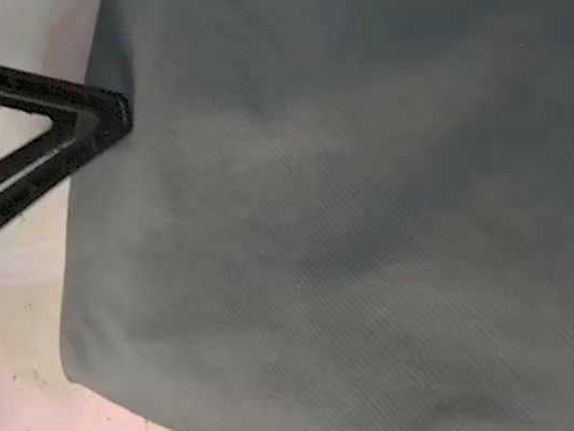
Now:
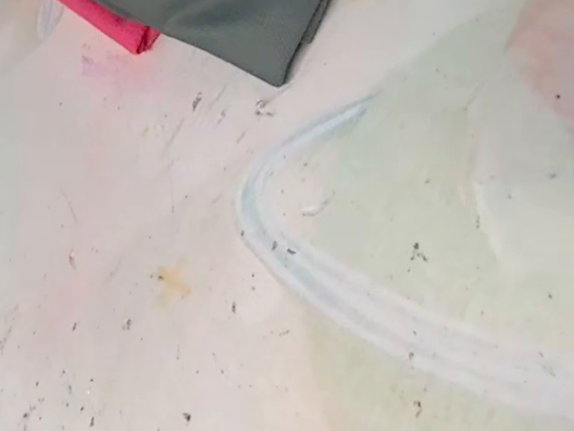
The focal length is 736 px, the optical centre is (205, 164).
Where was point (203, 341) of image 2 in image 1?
out of view
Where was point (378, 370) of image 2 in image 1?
[15, 298]
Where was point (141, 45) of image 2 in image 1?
out of view
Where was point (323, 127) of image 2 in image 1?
out of view
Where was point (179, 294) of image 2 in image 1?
out of view
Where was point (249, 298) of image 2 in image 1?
out of view
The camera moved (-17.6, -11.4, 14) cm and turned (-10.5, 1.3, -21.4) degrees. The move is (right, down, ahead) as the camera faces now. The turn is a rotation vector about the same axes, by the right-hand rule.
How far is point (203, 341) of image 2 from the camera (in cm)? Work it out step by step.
Same point in image 1: out of view, so can't triangulate
Depth by eye ≈ 30.9 cm
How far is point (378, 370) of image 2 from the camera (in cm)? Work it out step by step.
Same point in image 1: (15, 298)
Lens distortion: small, but non-square pixels can throw off triangulation
Depth by eye ≈ 25.6 cm
